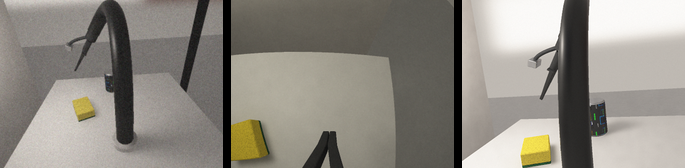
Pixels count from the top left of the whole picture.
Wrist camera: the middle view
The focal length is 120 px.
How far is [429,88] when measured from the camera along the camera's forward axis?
121.9 centimetres

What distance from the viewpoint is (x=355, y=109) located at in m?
0.23

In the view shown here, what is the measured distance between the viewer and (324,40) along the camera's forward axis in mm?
451

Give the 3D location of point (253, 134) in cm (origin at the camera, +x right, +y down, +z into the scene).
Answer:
(-16.5, 9.2, 16.4)

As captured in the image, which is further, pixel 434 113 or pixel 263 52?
pixel 434 113

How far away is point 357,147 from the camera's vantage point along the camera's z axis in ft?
0.68

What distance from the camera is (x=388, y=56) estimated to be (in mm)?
1310

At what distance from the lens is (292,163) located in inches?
7.33

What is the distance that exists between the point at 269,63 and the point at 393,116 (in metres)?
0.31

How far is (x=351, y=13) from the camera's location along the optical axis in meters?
0.32

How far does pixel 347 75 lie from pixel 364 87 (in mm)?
46

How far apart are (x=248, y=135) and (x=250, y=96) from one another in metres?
0.10

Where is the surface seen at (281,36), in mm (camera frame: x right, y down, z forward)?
(-251, -189, 412)

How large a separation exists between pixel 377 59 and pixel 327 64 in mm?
116

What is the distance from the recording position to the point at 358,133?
0.22m
